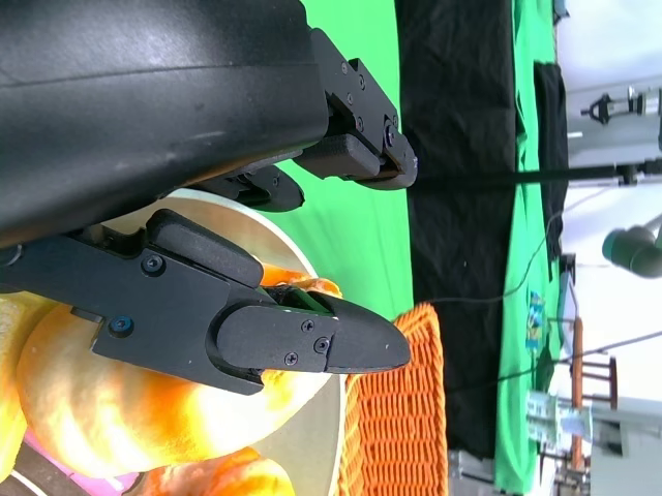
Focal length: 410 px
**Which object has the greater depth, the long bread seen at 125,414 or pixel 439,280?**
pixel 439,280

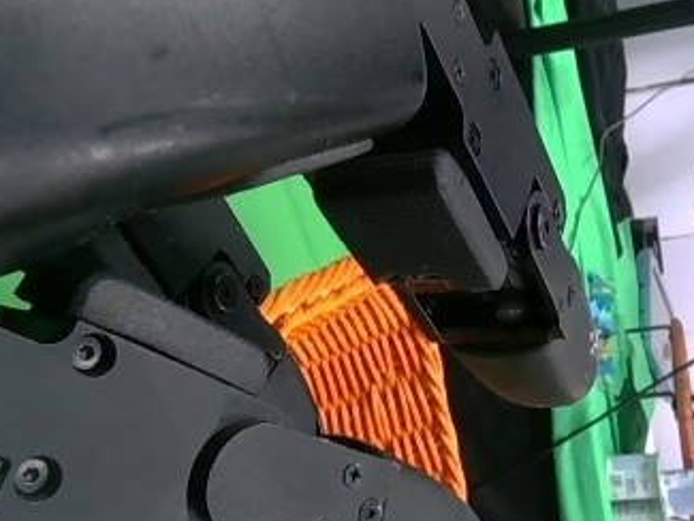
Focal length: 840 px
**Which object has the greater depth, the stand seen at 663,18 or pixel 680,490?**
pixel 680,490

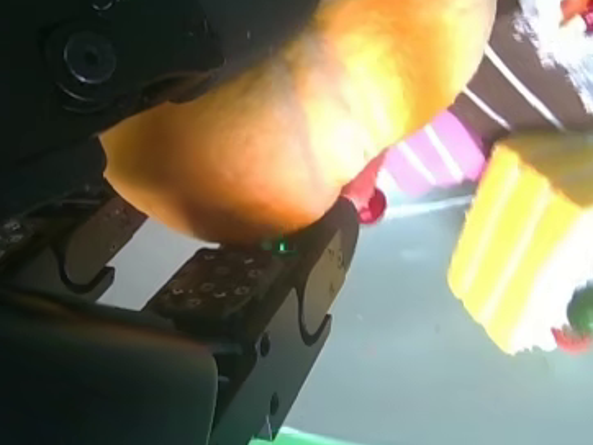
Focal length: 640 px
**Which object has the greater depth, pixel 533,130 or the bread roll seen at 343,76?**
pixel 533,130

